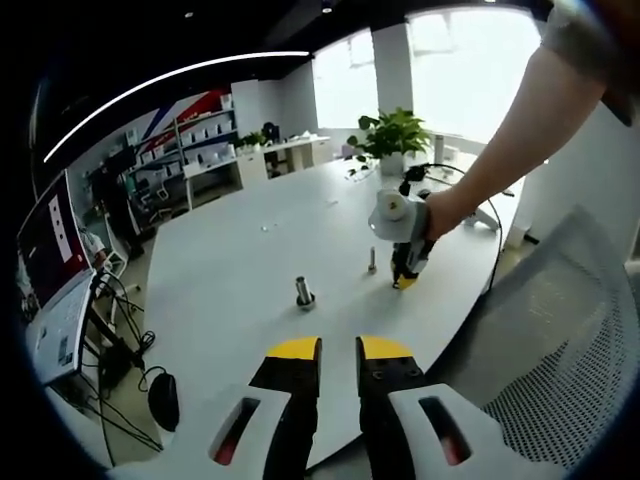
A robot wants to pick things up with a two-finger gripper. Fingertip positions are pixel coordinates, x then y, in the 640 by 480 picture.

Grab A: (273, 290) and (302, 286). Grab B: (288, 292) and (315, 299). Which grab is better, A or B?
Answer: B

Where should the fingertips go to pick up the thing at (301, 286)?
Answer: [[291, 295], [316, 290]]

